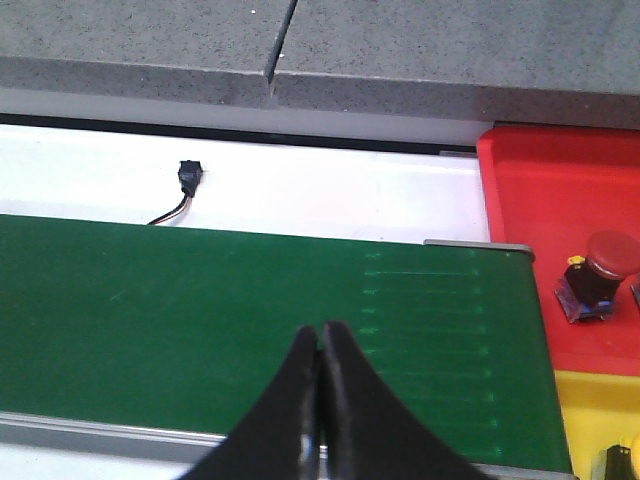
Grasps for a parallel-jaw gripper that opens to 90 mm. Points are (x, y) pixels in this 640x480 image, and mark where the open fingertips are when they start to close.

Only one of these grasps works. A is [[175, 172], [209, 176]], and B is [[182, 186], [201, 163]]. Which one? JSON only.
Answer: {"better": "A", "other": "blocked"}

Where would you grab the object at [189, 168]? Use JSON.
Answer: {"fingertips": [[163, 172], [221, 176]]}

